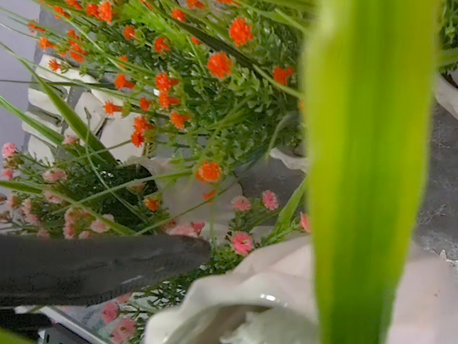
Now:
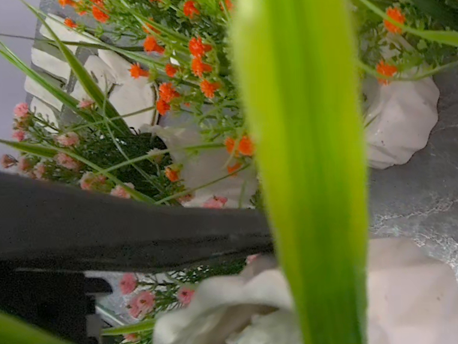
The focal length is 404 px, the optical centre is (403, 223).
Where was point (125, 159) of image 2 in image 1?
[102, 191]
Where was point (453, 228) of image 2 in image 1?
[434, 241]
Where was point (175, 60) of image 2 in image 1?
[149, 94]
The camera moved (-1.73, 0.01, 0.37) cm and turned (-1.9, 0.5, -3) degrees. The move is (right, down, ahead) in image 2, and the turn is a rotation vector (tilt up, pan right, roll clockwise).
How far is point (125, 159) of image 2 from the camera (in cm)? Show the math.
In image 1: (102, 191)
Lens distortion: small, but non-square pixels can throw off triangulation
Depth by eye: about 26.8 cm
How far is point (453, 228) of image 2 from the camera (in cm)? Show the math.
In image 1: (434, 241)
Lens distortion: small
With the camera's turn undone = (434, 241) rotated by (1.9, -0.5, 3) degrees = (430, 229)
Parallax in x = 430 - 453 = -23 px
Pixels from centre = 430 - 403 = 27 px
Depth = (focal length * move right - pixels from centre * move ahead) / parallax = (404 * (-1.73) - 27 * 0.37) / (-23) = (-698.92 - 9.99) / (-23) = -708.91 / (-23) = 30.8 cm
